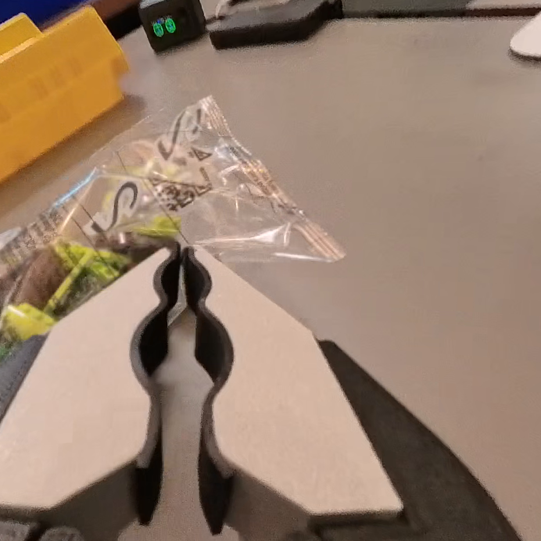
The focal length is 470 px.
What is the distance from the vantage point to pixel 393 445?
0.251 feet

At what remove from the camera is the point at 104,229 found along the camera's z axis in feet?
0.560

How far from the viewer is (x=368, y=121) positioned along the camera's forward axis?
1.164 ft

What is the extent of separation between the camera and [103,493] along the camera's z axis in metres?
0.062

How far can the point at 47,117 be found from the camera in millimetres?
475

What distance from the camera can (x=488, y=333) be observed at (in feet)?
0.686

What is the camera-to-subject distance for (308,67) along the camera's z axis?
452 millimetres

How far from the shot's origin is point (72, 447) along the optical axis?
0.218ft
